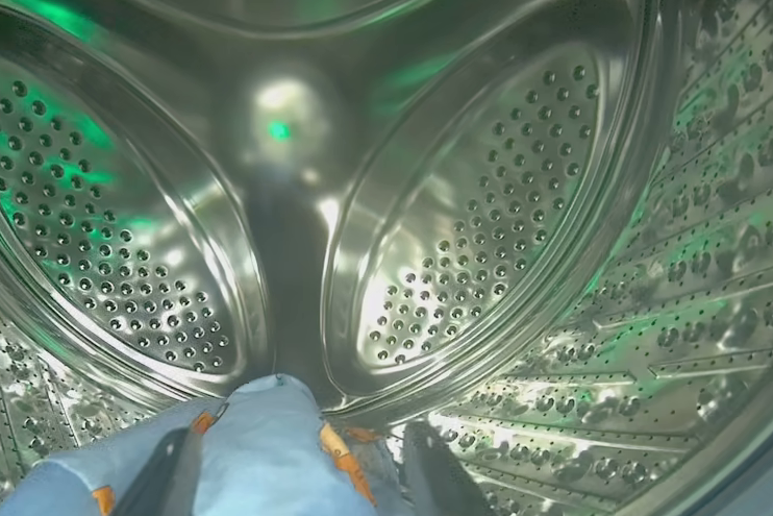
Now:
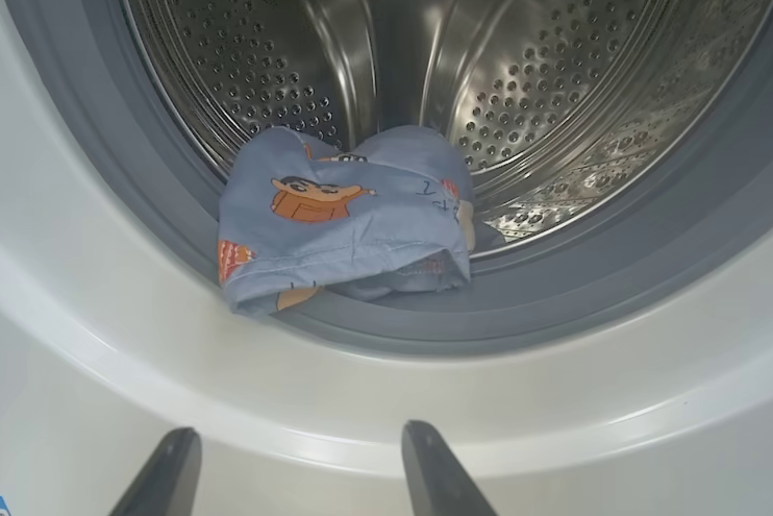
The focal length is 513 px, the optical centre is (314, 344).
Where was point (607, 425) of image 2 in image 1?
out of view
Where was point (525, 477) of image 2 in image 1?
out of view
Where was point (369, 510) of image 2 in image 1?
out of view
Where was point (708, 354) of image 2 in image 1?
out of view
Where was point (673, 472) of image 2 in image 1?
out of view
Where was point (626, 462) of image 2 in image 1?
out of view
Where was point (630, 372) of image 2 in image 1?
out of view
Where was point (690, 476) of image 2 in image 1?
out of view
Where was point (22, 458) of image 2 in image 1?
out of view
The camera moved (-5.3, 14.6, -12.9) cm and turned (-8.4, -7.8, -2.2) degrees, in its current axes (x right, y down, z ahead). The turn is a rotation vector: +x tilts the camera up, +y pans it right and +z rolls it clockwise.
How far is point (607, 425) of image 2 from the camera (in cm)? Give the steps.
In image 1: out of view, so can't triangulate
Depth ≈ 26.7 cm
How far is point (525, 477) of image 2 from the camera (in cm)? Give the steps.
In image 1: out of view, so can't triangulate
Depth ≈ 29.7 cm
